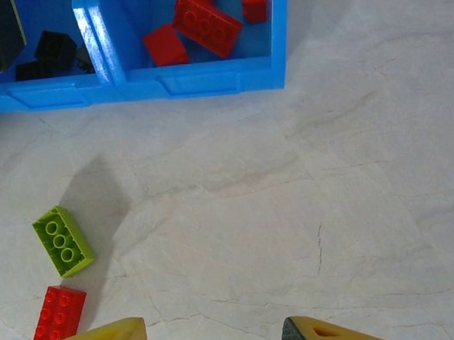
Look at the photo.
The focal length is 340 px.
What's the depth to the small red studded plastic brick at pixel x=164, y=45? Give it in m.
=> Around 0.329 m
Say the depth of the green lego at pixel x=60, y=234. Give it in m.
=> Around 0.331 m
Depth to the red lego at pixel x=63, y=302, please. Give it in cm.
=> Around 31.5 cm
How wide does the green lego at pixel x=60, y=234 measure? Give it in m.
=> Around 0.037 m
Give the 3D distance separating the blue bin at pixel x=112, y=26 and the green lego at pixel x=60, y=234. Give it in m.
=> Around 0.194 m
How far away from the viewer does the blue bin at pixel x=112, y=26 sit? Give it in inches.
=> Around 10.9 in
